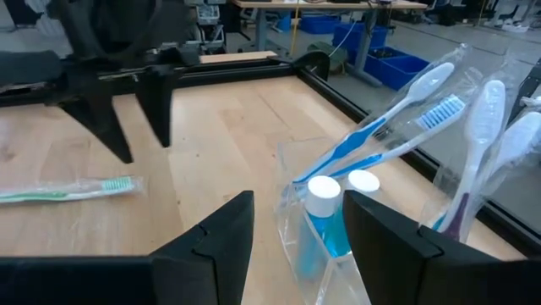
Prompt: Tell me how far into the scene the surface at <311, 192> sits, measured from the camera. I need it in mm. Digits only.
Response: 188

Prompt: distance camera the surface at <489, 90>
I need it in mm. Digits only.
Response: 156

Prompt: The surface at <367, 84> and the surface at <107, 40>: which of them is farther from the lens?
Response: surface at <367, 84>

Prompt: please estimate depth for the surface at <258, 124>
I need it in mm. Digits only.
Response: 437

Prompt: how much farther is the surface at <8, 24> compared to the surface at <106, 255>
I need it in mm. Digits only.
Response: 3020

Prompt: how far is it the surface at <107, 40> to the surface at <106, 255>
I need it in mm. Digits only.
Response: 185

